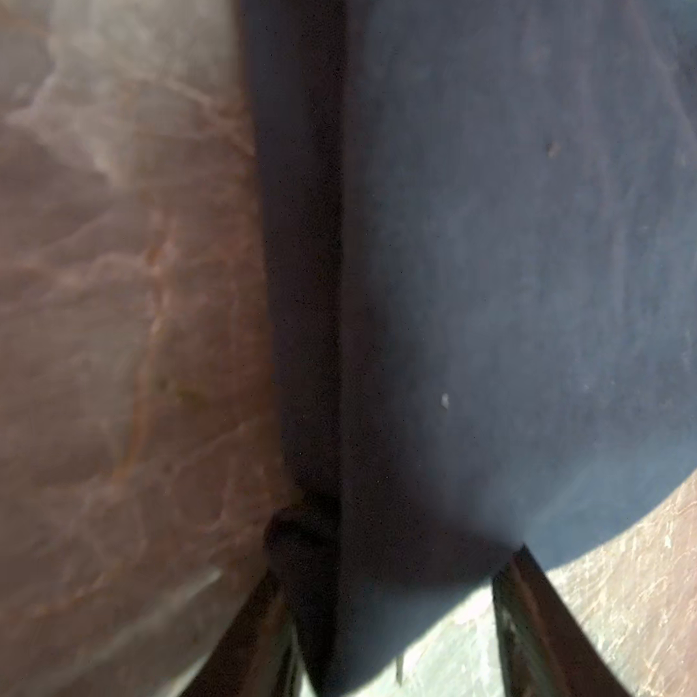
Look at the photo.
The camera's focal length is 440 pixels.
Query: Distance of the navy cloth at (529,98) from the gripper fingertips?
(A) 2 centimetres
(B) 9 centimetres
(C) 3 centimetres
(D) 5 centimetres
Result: B
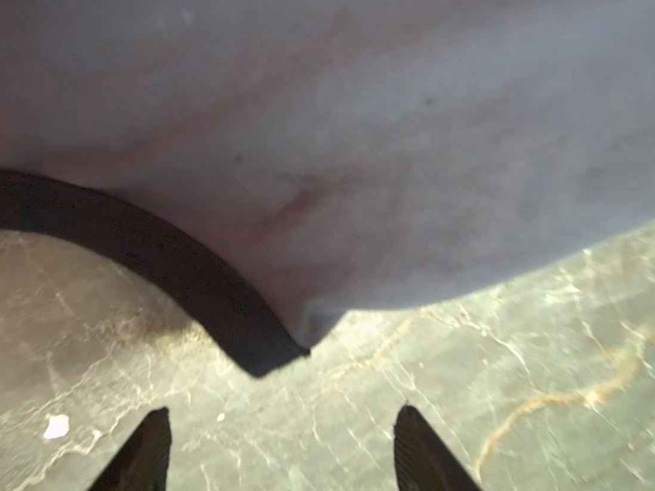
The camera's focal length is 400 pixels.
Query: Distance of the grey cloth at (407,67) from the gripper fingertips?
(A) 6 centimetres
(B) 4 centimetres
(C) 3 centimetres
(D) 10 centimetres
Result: D
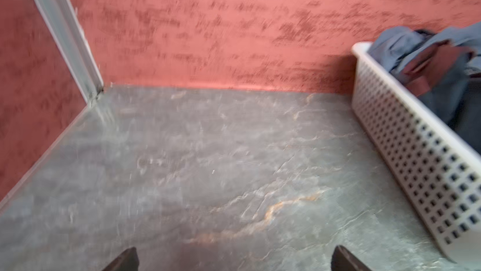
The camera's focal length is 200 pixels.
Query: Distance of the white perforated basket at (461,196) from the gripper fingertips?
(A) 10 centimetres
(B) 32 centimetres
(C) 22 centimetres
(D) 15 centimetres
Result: C
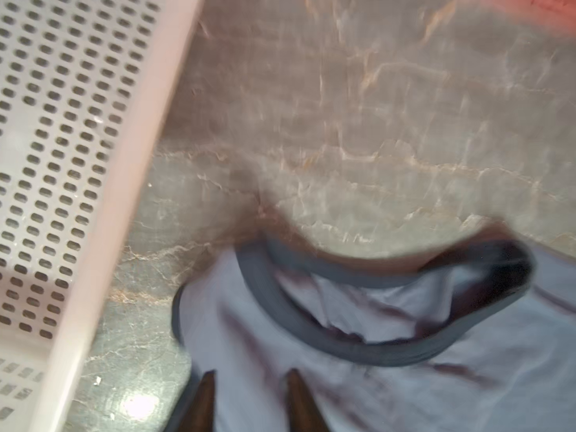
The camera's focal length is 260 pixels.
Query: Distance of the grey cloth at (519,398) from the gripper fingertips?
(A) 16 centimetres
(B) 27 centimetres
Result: B
